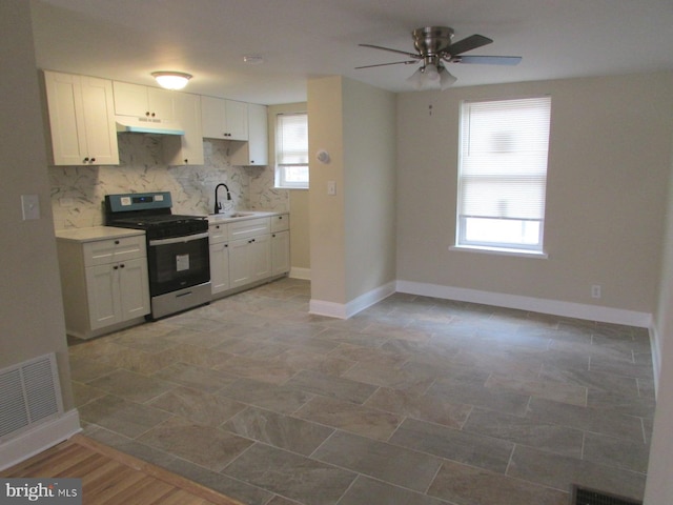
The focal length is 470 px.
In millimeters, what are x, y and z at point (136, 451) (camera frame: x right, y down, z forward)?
(-1075, 1070, 2545)

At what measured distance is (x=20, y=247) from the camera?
2398mm

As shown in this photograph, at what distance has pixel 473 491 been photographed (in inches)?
87.6

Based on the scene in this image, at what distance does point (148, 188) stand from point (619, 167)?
478cm

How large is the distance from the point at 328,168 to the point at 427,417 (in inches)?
100

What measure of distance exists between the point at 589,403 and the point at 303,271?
4068 mm

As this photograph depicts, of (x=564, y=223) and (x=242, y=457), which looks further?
(x=564, y=223)

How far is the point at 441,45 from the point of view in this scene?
3.01 metres

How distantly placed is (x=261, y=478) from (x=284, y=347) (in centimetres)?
168

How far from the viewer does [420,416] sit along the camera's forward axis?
2.90m

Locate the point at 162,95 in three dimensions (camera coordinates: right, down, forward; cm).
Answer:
(-183, -165, 498)

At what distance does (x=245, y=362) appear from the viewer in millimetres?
3695

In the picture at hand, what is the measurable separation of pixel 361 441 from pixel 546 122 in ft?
11.9

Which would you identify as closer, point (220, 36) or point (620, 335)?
point (220, 36)

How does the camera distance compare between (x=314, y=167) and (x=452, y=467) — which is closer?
(x=452, y=467)

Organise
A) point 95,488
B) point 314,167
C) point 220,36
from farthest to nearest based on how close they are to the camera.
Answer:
point 314,167
point 220,36
point 95,488

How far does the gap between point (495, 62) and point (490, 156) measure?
6.87 feet

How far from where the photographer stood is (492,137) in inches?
195

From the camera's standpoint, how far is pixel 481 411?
294 centimetres

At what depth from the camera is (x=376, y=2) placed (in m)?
2.46

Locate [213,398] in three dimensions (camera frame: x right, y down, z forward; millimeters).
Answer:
(-810, 962, 3133)

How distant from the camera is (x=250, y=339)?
4.19m

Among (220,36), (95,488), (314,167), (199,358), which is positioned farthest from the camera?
(314,167)
